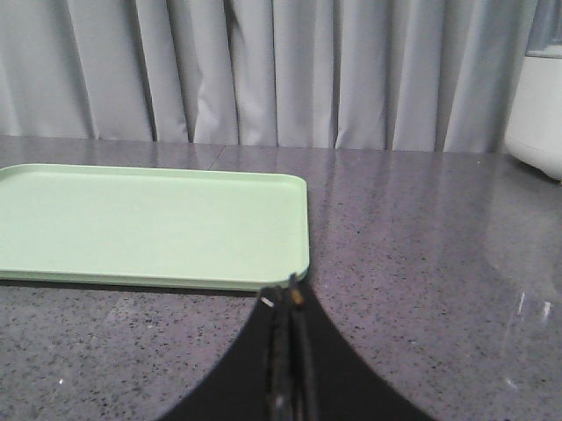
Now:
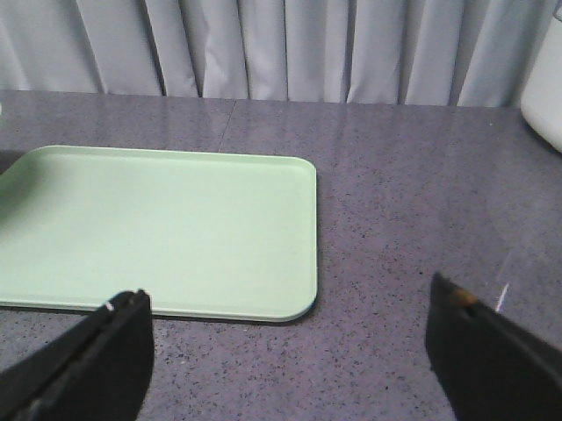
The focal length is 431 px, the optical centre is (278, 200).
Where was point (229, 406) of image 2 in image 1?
[203, 365]
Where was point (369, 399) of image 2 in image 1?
[375, 359]
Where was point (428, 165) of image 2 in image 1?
[421, 186]
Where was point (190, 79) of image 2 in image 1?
[182, 125]
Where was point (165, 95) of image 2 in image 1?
[156, 140]
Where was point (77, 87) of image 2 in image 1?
[69, 132]
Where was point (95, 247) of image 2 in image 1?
[63, 234]
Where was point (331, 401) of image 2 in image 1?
hidden
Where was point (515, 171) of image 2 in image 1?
[510, 191]
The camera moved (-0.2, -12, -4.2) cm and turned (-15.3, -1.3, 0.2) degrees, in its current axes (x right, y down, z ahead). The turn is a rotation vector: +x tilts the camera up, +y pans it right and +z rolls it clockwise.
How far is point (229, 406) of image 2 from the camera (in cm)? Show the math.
Same point in image 1: (203, 365)
Lens distortion: small
Corrected for the turn = (203, 365) rotated by (15.3, 1.3, -0.2) degrees = (218, 243)
Parallax in y = 243 - 406 = -163 px
Pixels from centre = 243 - 200 = 43 px
Depth = (focal length · move down - pixels from centre · move ahead) / parallax = (431 · (-12) - 43 · (-4.2)) / (-163) = (-5172 - (-180.6)) / (-163) = -4991.4 / (-163) = 30.6 cm
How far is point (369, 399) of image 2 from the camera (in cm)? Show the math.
Same point in image 1: (375, 359)
Lens distortion: small
Corrected for the turn = (375, 359) rotated by (15.3, 1.3, -0.2) degrees = (380, 237)
Parallax in y = 237 - 399 = -162 px
Pixels from centre = 237 - 200 = 37 px
Depth = (focal length · move down - pixels from centre · move ahead) / parallax = (431 · (-12) - 37 · (-4.2)) / (-162) = (-5172 - (-155.4)) / (-162) = -5016.6 / (-162) = 31.0 cm
